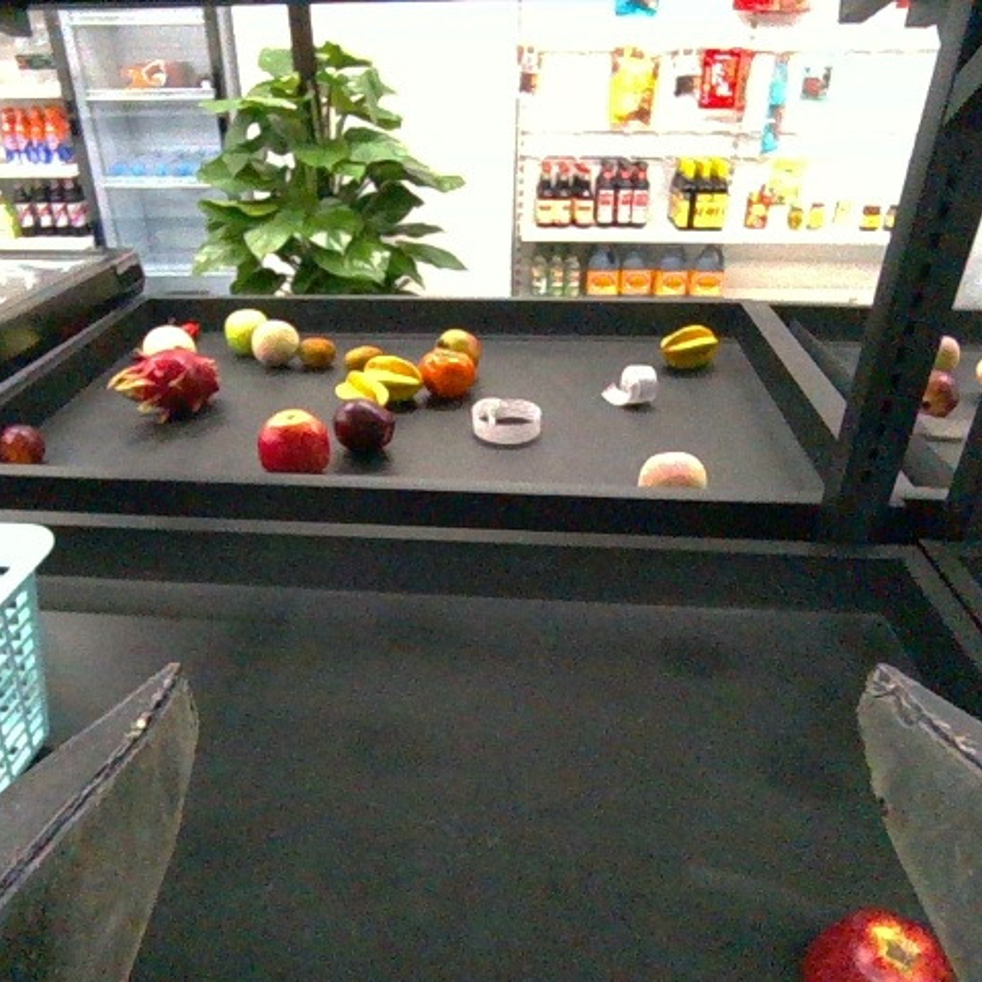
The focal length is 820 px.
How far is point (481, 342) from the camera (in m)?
1.463
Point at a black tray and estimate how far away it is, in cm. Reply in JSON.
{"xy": [757, 418], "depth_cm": 118.2}
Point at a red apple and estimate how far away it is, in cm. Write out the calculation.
Pixel: (293, 438)
Edge pixels: (258, 441), (328, 441)
Size in pixels = 328 - 258 = 70 px
True size: about 8.8 cm
Distance from the camera = focal length * true size / size in pixels = 820 * 8.8 / 70 = 103.1 cm
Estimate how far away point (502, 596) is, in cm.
82.9
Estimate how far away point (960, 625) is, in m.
0.698
